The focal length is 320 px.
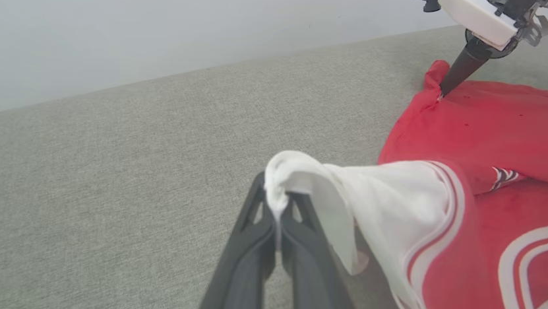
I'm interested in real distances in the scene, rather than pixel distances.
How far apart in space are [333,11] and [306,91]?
0.379 meters

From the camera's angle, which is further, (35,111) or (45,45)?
(45,45)

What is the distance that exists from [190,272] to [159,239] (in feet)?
0.117

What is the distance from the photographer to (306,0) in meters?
0.631

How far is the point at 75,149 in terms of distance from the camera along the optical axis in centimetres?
31.0

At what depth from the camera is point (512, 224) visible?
20.6 cm

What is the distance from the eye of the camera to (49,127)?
0.352m

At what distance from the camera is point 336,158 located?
276 mm

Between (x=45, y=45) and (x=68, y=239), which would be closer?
(x=68, y=239)

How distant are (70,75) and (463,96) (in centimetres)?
61.8

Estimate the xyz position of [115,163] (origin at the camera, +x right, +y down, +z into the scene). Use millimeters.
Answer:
(-137, 8, 290)

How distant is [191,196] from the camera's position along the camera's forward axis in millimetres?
254

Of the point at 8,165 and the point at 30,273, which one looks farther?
the point at 8,165

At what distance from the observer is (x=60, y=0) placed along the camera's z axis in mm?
513

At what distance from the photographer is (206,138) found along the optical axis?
0.309m

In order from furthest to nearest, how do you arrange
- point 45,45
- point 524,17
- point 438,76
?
point 45,45
point 438,76
point 524,17

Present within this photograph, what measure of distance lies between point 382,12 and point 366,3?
0.047m

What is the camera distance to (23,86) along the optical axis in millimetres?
573

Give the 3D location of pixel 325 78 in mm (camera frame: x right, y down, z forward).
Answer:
(63, -92, 392)

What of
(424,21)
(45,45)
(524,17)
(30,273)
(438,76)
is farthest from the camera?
(424,21)

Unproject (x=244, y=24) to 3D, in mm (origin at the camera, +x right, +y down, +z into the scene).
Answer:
(-54, -247, 622)

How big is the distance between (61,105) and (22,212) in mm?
183

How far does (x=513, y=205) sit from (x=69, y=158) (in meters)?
0.365
